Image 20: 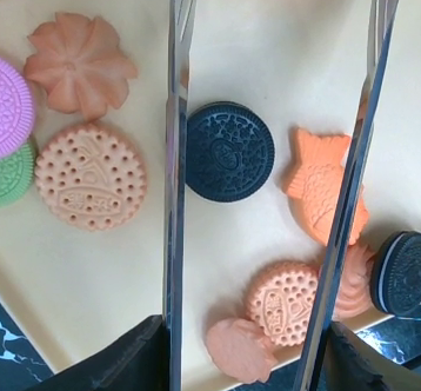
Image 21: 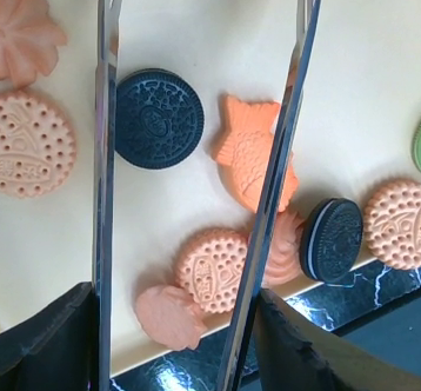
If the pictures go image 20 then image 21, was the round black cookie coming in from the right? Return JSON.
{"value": "yes"}
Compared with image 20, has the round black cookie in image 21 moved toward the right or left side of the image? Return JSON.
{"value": "left"}
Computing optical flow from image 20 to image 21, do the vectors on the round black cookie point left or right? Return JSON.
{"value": "left"}
